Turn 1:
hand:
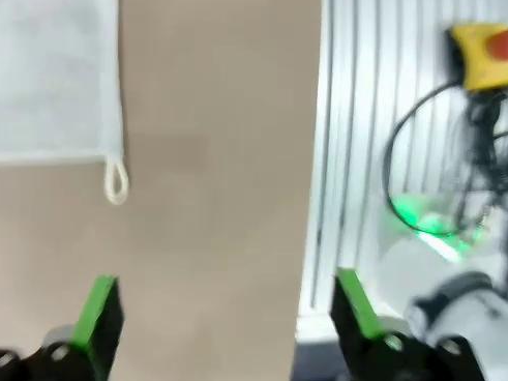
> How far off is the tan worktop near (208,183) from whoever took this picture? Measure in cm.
approximately 31.5 centimetres
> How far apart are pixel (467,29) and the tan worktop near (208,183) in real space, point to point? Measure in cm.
approximately 36.5 centimetres
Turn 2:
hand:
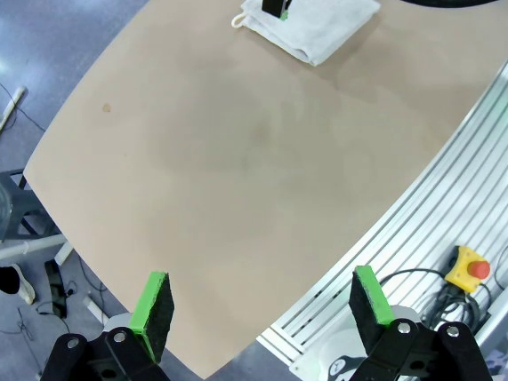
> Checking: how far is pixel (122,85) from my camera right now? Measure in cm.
approximately 56.1 centimetres
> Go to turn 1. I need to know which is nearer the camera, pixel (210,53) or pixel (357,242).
pixel (210,53)
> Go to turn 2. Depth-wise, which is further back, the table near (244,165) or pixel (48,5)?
pixel (48,5)
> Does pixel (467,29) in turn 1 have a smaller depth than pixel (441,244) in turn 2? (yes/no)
yes
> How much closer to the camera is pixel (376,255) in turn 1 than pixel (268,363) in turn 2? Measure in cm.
91.0 centimetres
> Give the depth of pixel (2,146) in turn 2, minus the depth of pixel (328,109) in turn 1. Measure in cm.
120.2 centimetres
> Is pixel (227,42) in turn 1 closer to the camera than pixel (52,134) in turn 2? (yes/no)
yes
